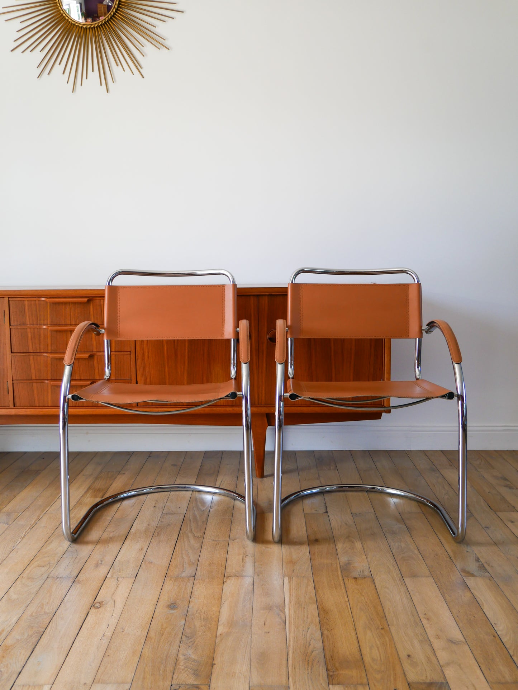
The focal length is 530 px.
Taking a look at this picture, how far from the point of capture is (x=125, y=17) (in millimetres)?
2385

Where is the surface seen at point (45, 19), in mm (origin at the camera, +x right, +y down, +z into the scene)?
(-965, -1471, 2400)

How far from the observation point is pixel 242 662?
1.10 metres

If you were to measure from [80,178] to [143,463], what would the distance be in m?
1.34

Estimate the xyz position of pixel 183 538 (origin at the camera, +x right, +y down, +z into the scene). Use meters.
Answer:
(-0.24, 0.60, 1.65)

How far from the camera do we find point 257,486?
2.13 meters

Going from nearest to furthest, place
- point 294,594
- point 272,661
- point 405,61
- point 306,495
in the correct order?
point 272,661, point 294,594, point 306,495, point 405,61

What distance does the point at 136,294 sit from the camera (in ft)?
6.17

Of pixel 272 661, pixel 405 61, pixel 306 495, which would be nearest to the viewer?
pixel 272 661

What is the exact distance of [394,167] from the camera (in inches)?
95.6

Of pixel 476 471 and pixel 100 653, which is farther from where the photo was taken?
pixel 476 471

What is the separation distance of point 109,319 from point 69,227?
0.84m

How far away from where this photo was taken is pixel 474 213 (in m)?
2.44

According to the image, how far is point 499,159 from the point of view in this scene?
2.41 metres

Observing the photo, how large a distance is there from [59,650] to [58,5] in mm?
2556

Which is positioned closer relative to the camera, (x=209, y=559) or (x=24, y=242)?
(x=209, y=559)

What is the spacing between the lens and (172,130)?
7.95ft

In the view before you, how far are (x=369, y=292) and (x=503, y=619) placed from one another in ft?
3.50

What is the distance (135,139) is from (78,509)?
162cm

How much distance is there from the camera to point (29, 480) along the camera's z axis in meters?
2.18

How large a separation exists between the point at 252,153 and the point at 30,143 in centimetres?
103

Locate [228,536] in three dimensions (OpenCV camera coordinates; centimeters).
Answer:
(-9, 60, 166)

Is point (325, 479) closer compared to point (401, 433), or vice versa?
point (325, 479)
